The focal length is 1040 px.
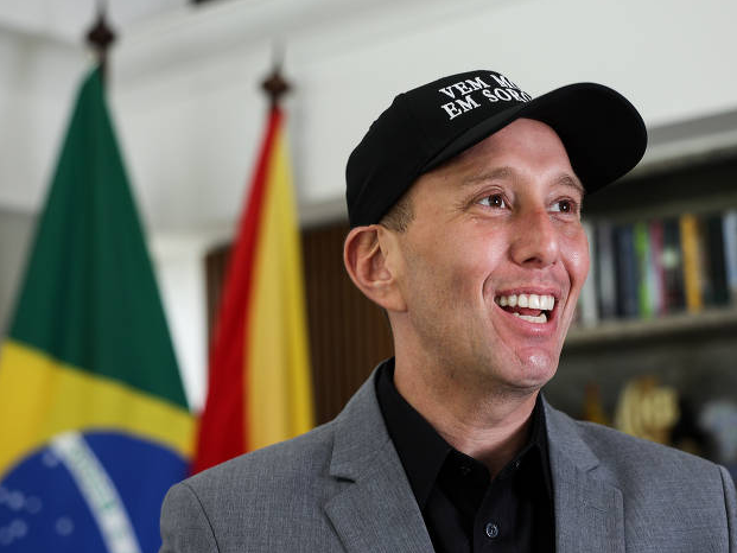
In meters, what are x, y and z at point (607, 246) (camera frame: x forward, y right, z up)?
(3.21, 0.74, 0.09)

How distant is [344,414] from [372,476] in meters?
0.12

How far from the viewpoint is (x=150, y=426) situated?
9.98ft

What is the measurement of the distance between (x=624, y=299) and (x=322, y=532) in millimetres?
2162

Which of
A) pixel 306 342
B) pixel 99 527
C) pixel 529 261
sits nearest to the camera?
pixel 529 261

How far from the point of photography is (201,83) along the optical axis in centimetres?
361

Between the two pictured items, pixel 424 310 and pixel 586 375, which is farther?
pixel 586 375

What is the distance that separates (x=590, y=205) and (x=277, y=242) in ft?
3.57

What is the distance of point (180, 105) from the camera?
369 centimetres

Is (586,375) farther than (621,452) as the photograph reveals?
Yes

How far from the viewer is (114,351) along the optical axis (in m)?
3.00

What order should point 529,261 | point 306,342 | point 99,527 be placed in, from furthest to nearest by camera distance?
1. point 306,342
2. point 99,527
3. point 529,261

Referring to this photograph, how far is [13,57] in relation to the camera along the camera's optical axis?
3.39 metres

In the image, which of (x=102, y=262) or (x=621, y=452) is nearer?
(x=621, y=452)

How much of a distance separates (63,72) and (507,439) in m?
2.70

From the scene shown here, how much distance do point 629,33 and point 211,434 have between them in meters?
1.59

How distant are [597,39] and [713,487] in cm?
176

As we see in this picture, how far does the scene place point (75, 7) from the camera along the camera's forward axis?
347 cm

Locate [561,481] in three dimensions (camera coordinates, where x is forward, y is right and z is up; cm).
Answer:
(125, 23, -25)

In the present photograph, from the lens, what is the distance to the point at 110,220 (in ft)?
10.1

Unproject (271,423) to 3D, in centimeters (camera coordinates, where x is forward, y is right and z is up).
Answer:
(301, -28, -43)

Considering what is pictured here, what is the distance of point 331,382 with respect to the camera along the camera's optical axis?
11.3 feet

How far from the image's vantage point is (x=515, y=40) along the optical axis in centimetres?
291
